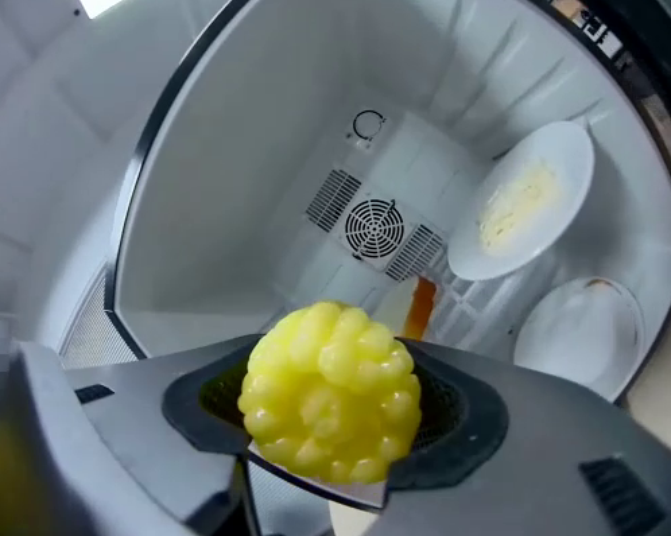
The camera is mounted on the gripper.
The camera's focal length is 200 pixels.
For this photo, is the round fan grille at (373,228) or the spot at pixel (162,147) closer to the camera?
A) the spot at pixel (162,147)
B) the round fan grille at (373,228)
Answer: A)
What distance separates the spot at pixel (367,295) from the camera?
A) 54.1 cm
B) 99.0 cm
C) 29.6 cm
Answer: C)
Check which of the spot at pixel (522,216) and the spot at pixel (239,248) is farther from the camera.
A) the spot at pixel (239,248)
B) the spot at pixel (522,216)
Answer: A)
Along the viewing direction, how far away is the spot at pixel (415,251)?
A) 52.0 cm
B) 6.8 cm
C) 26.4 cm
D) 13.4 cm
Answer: C)
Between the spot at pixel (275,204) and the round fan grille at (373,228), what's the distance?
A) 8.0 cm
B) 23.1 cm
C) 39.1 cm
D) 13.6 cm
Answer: D)
